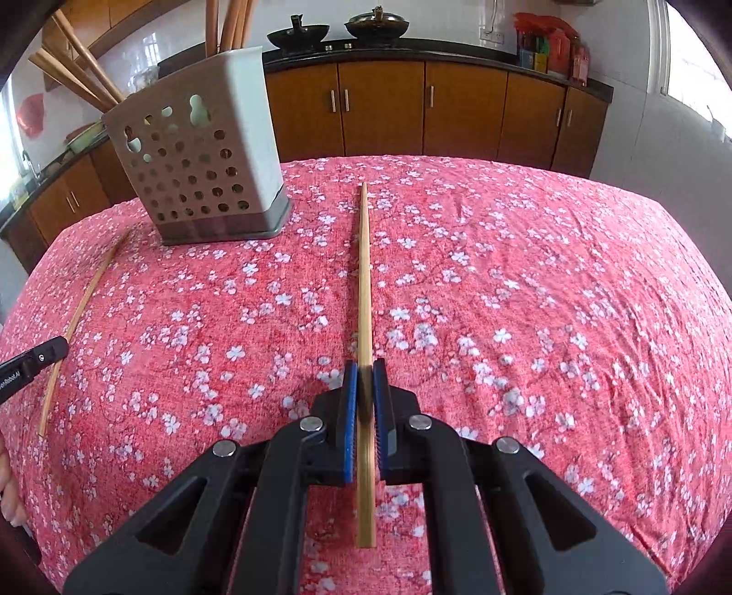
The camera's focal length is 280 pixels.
Which one is less deep in the scene, the spot at (536,396) or the spot at (519,83)? -> the spot at (536,396)
I want to know how far the spot at (596,407) is from the camera. -> approx. 0.106 m
Looking at this photo, what's the depth of the spot at (594,235)? -> approx. 0.206 m
